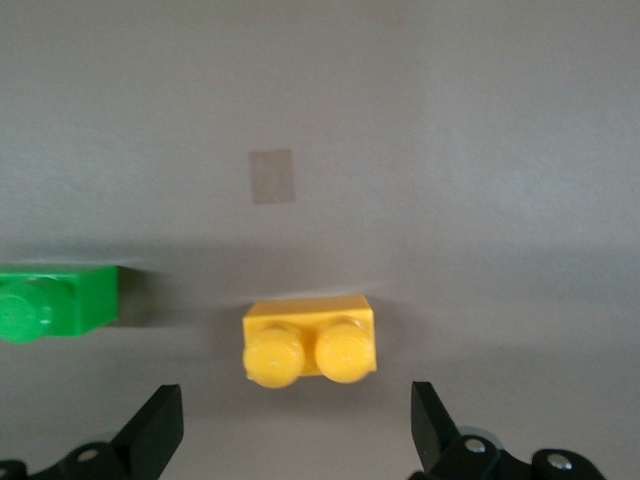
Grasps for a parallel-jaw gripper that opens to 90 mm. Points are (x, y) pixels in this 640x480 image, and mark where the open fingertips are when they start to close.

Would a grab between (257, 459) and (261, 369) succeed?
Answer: No

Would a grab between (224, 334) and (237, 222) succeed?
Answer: No

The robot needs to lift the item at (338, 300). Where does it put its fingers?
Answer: [[307, 284], [312, 385]]

